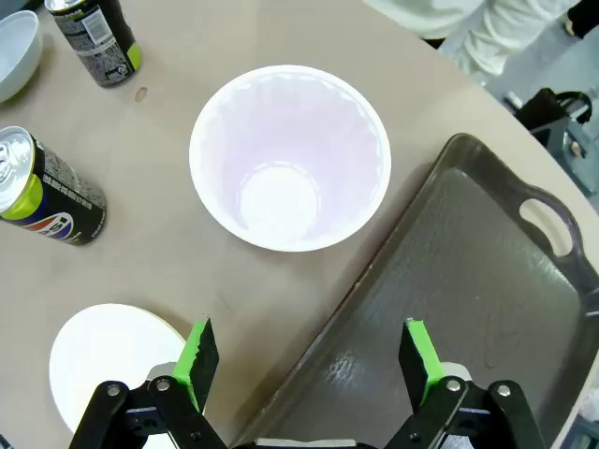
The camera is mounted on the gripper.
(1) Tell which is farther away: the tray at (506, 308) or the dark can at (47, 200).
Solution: Probably the tray.
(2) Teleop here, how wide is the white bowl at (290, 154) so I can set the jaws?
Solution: About 9.6 centimeters across.
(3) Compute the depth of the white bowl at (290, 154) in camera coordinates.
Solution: It's roughly 23.7 centimeters from the lens.
